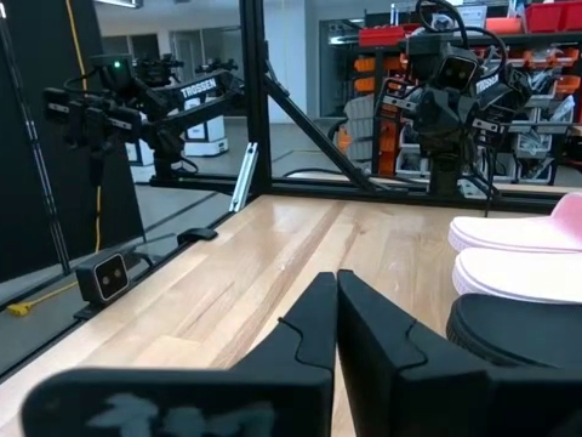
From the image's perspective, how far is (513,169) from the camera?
2.10 meters

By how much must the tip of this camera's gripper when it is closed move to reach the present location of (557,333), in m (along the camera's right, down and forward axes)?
(0.166, 0.058, 0.148)

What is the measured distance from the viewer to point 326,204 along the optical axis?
73.2 cm

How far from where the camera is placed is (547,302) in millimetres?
295

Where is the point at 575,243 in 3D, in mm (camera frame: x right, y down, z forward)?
(281, 25, 381)

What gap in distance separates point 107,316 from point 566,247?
0.48 m

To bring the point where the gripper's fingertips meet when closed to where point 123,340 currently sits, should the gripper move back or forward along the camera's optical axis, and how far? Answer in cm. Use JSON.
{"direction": "forward", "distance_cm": 27.2}

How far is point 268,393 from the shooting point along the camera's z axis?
34 millimetres

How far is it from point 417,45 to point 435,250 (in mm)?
314

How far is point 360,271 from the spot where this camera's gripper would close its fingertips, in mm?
394

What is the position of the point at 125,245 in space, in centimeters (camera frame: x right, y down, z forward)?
(-113.0, 18.6, 267.1)

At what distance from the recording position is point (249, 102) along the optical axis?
0.75 m

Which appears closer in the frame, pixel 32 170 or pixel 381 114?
pixel 381 114

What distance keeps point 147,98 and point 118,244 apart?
83.74 inches

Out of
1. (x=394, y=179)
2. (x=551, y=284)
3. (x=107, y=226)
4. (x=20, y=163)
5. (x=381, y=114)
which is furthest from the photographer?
(x=107, y=226)

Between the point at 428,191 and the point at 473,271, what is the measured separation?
1.334ft

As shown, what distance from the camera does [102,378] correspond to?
3.4cm

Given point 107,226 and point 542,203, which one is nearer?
point 542,203

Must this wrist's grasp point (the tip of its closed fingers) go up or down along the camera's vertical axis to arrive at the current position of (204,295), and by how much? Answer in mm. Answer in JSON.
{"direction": "down", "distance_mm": 70}

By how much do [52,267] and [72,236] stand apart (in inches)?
8.37

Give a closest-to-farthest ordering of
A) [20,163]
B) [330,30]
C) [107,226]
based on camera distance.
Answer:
1. [20,163]
2. [107,226]
3. [330,30]

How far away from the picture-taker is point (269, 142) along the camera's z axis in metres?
0.78

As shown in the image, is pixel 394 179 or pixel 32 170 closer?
pixel 394 179

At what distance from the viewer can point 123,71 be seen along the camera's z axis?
723mm

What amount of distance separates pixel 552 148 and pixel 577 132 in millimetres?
126

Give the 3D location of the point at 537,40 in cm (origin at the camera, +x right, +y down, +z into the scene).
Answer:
(118.5, -85.3, 184.8)

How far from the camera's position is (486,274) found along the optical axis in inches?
12.83
